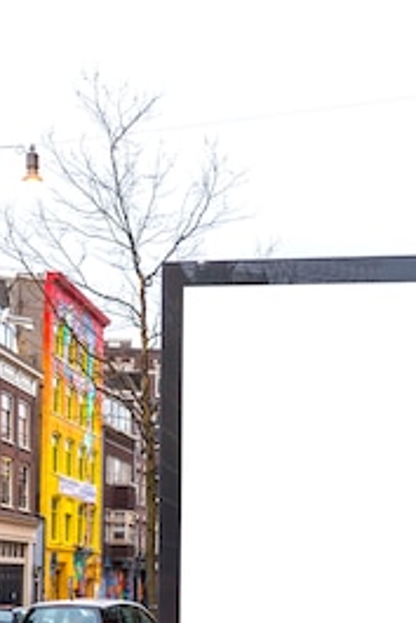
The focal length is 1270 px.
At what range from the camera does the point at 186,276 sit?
4222 millimetres

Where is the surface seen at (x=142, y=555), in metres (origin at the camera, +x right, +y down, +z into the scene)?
(-4.01, 14.81, 76.02)

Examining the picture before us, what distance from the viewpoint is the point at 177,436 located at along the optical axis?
4.18 meters

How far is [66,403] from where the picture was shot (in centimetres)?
6085

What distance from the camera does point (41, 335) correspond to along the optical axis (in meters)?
57.7

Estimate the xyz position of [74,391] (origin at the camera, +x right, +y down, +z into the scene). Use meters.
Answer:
(-6.54, 3.91, 62.05)

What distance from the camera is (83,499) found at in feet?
207

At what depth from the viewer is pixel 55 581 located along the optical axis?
193 ft

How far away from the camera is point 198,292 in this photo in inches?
166

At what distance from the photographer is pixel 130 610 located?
20233 millimetres

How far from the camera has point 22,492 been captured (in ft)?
176

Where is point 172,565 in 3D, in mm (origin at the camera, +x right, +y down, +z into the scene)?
(-115, 819, 4047)
